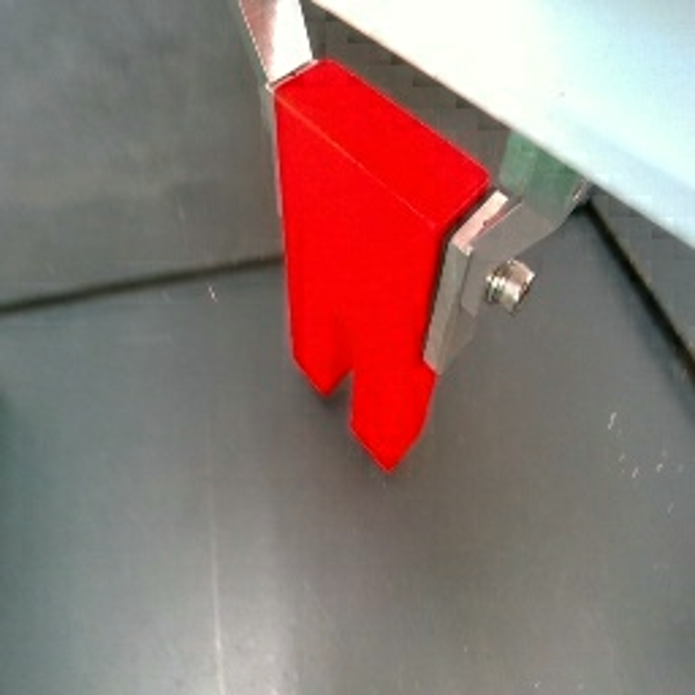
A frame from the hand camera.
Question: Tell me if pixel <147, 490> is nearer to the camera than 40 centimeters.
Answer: Yes.

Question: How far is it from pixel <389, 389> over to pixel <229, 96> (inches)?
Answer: 6.2 inches.

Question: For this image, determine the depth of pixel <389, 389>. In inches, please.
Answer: 6.0 inches.

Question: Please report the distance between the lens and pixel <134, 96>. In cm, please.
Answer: 22.1 centimeters.

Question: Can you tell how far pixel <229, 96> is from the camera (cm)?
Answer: 22.9 centimeters.

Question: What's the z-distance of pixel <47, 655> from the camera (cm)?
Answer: 15.9 centimeters.

